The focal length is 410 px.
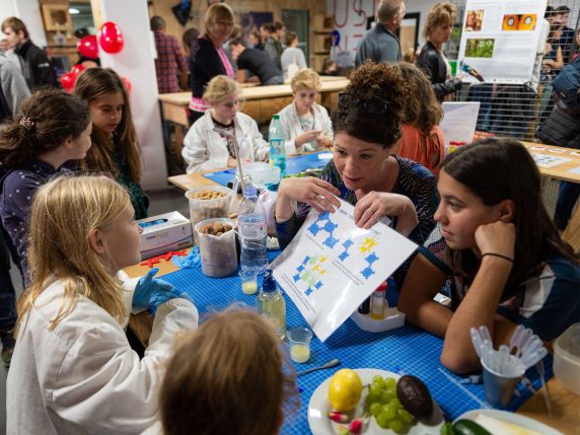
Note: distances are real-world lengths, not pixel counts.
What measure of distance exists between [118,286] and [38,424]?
37cm

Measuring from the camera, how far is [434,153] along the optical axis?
2437mm

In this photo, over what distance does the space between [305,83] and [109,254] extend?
8.78 ft

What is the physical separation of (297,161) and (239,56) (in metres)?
3.38

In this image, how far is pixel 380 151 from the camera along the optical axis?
1.40m

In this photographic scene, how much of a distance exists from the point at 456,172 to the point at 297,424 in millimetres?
720

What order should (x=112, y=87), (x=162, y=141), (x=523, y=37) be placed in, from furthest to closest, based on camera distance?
(x=162, y=141) → (x=523, y=37) → (x=112, y=87)

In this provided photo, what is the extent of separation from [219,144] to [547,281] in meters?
2.56

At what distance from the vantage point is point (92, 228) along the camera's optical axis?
1.04m

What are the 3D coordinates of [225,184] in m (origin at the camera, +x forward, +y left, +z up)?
(2.54, 0.41, 0.21)

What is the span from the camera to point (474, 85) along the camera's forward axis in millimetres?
3839

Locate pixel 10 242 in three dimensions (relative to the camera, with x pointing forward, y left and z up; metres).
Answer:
(2.11, 1.47, -0.13)

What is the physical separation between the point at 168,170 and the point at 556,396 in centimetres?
526

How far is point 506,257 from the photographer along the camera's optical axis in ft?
3.20

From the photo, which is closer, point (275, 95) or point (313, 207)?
point (313, 207)

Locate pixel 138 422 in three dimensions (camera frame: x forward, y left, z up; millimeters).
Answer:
(866, 326, -440)

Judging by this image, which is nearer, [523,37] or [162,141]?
[523,37]

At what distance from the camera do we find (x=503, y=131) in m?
4.01

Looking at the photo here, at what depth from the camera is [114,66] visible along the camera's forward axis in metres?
4.38

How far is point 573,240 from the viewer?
9.90 ft

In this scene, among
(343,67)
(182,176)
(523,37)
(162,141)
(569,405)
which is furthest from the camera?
(343,67)

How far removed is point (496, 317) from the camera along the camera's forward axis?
1.03 m

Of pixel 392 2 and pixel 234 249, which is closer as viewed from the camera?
pixel 234 249
